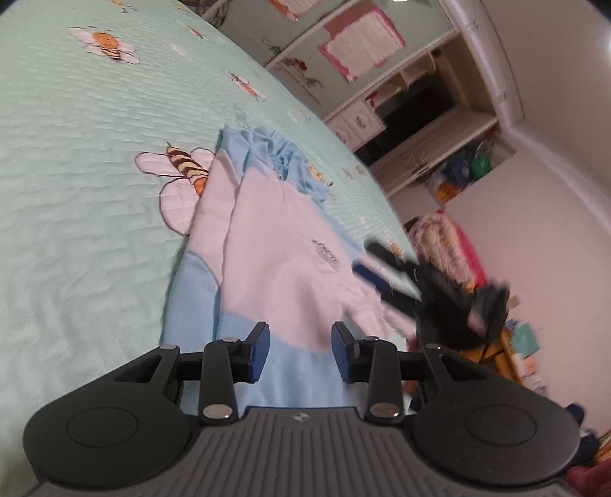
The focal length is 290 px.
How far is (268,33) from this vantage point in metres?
1.595

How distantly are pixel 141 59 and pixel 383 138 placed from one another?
4.225 metres

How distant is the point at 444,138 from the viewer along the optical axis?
2.518 metres

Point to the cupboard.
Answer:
(428, 115)

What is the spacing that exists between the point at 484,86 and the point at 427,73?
1.948 ft

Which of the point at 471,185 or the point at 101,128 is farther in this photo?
the point at 471,185

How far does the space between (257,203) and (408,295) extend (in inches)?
8.16

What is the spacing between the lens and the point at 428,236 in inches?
69.57

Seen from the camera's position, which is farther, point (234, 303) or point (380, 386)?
point (234, 303)

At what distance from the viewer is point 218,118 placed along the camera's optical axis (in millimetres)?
417

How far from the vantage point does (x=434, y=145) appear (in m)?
2.586

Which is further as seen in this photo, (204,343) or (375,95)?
(375,95)

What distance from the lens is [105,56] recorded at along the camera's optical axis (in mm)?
243

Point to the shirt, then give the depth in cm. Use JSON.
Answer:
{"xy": [274, 245], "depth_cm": 30.7}

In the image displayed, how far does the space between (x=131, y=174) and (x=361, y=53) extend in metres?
2.251

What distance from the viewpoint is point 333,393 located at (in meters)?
0.233

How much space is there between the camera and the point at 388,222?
45.22 inches

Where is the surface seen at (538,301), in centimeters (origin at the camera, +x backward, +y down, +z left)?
(-154.6, 30.8, -174.8)

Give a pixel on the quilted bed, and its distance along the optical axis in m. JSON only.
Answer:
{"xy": [76, 161], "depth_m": 0.162}

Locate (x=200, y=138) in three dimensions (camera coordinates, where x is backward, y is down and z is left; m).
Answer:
(-0.339, -0.160, 0.134)
